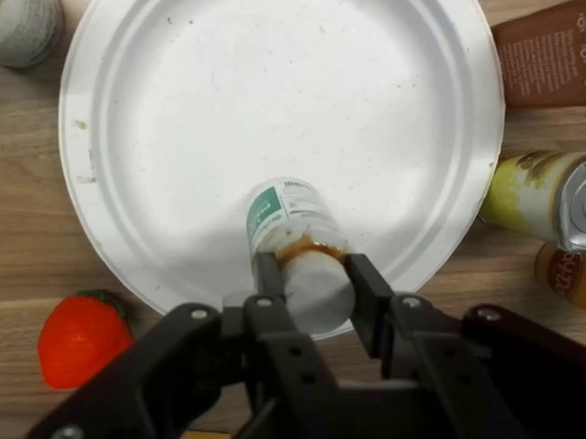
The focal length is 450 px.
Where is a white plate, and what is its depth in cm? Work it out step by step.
Location: (279, 110)
Opposite edges: (60, 157), (497, 157)
Size in pixels = 497 − 60 = 437 px
True size ≈ 22.0 cm
Distance = focal length × true size / size in pixels = 450 × 22.0 / 437 = 22.7 cm
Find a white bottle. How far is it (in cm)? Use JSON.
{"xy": [297, 222], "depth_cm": 18.2}
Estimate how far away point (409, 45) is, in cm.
22.9
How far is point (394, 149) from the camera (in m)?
0.240
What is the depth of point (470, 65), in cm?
22.0
